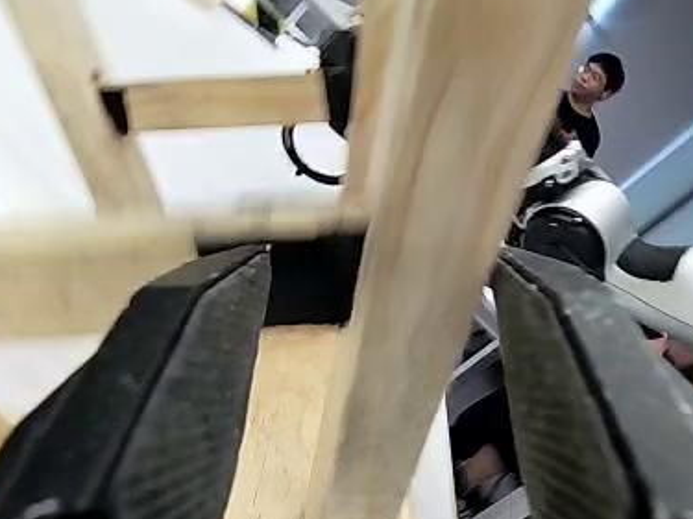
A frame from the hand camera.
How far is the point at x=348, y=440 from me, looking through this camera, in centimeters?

12.2cm from the camera.

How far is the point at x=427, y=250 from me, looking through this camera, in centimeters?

9.1cm from the camera.

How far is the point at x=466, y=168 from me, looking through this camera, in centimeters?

8.2cm from the camera.

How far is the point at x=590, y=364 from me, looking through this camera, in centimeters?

6.2cm from the camera.

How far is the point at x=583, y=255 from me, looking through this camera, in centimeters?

33.5cm from the camera.

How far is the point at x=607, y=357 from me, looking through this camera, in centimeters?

6.2cm from the camera.

